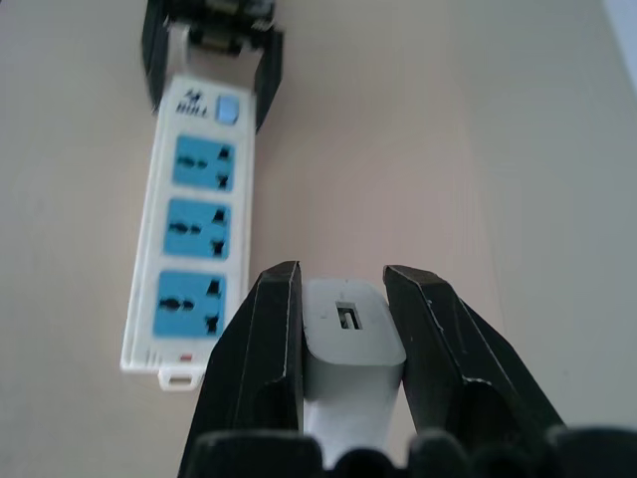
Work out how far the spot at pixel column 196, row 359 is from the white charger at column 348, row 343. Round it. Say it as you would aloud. fourteen centimetres
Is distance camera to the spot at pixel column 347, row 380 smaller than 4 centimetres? no
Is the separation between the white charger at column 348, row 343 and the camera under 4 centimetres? no
